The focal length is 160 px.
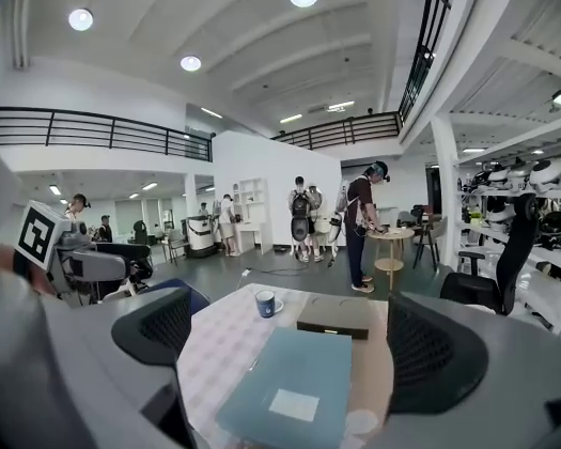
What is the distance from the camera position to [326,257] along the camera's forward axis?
126.44 inches

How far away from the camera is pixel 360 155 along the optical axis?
4163 millimetres

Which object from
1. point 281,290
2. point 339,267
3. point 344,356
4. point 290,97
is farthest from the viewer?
point 290,97

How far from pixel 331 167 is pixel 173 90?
17.549 feet

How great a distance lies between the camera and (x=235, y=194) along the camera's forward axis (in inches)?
172.43

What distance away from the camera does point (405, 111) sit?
305.8cm

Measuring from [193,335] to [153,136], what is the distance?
512.4 cm

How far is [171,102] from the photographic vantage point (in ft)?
12.014

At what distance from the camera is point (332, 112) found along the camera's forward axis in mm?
6811

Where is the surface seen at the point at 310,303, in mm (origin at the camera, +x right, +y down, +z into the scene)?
(117, 316, 611)

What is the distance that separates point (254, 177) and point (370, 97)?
22.369 feet

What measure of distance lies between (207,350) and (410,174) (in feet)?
20.965

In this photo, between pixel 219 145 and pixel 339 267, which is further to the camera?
pixel 219 145

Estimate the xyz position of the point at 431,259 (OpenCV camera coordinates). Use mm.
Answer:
(2621, 656, 2174)

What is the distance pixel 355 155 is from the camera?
13.902 feet

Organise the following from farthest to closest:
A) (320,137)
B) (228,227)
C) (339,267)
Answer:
(320,137)
(228,227)
(339,267)

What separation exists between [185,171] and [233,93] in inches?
165.65

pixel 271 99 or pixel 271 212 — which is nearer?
pixel 271 212

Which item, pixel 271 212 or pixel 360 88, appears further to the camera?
pixel 360 88

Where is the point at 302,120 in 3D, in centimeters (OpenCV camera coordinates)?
(115.1, -544.7, 742.3)

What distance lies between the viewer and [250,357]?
0.420 meters

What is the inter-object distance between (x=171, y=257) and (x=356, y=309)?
439.9 centimetres

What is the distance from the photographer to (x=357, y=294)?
5.894ft
